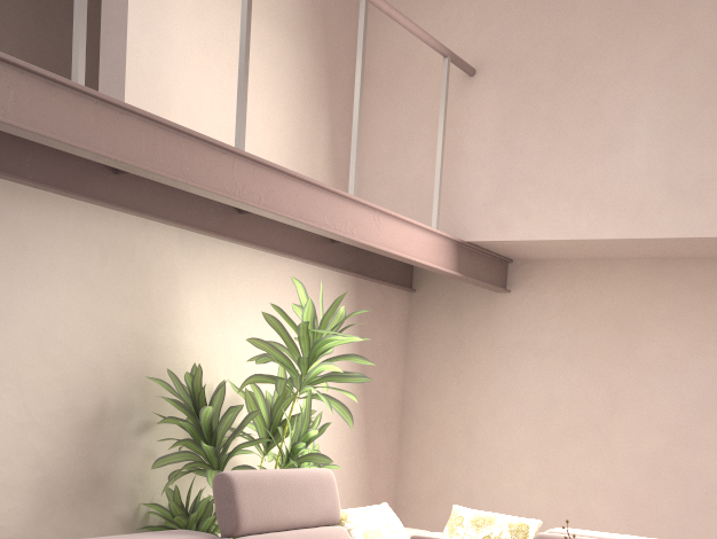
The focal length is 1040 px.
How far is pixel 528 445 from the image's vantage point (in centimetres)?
655

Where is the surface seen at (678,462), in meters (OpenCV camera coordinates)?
(1.91, 1.12, 6.03)

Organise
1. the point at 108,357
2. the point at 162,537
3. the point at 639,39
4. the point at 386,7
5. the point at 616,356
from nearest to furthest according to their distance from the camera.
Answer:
the point at 162,537, the point at 108,357, the point at 386,7, the point at 639,39, the point at 616,356

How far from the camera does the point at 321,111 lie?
647 centimetres

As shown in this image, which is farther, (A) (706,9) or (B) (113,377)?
(A) (706,9)

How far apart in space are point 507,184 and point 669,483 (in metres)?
1.99

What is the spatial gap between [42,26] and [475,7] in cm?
266

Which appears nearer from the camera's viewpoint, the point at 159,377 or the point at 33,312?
the point at 33,312

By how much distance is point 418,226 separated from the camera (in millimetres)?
5768

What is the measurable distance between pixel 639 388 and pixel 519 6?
2.27 metres

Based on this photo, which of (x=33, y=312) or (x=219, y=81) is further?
(x=219, y=81)

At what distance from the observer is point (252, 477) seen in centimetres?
418

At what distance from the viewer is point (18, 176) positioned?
4412mm

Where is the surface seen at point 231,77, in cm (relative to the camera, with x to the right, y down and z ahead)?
(-64, -95, 577)

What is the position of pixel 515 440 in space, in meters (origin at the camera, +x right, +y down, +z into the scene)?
(1.01, 1.08, 6.60)

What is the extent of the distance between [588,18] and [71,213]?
120 inches

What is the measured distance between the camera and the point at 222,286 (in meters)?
5.49

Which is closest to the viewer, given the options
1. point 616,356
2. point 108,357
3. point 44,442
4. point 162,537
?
point 162,537

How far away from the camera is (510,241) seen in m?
6.12

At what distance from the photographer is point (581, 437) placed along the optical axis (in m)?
6.37

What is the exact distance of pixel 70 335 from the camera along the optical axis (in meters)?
4.60

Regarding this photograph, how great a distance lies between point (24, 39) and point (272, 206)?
2.93 meters

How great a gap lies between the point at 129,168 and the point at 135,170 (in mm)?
34
